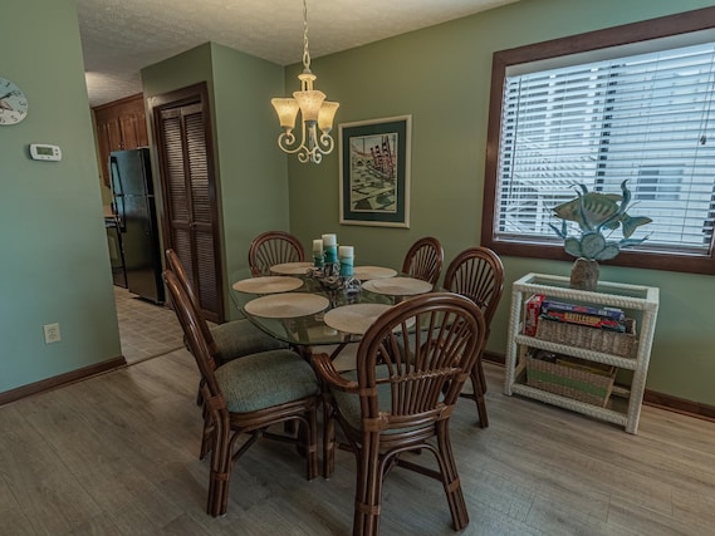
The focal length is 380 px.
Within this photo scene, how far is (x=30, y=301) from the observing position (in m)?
2.32

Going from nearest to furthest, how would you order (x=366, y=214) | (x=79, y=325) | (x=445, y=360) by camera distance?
(x=445, y=360), (x=79, y=325), (x=366, y=214)

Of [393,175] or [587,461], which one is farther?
[393,175]

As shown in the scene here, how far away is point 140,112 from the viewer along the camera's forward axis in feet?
14.6

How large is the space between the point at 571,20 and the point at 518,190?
3.25 ft

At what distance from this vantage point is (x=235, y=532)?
4.61 ft

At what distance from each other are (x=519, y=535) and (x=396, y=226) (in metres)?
2.17

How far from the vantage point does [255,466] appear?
1.75 m

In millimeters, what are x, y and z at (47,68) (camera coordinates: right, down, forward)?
(-1803, -1163, 2247)

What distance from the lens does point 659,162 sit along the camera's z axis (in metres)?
2.03

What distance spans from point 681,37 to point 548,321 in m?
1.61

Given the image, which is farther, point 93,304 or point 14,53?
point 93,304

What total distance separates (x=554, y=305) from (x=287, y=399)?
60.5 inches

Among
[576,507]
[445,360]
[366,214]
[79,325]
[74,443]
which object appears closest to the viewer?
[445,360]

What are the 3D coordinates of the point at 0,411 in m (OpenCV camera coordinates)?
(-2.04, 0.82, 2.22)

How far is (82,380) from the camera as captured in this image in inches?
99.9

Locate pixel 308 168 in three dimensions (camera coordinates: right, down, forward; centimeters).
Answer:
(-45, -93, 353)

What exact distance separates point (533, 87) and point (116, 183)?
4.26 metres

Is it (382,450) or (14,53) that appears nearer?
(382,450)

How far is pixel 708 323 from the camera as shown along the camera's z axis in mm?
1957

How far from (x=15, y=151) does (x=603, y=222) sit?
3288mm

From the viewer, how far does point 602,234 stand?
213 cm

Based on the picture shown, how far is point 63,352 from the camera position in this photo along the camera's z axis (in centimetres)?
248
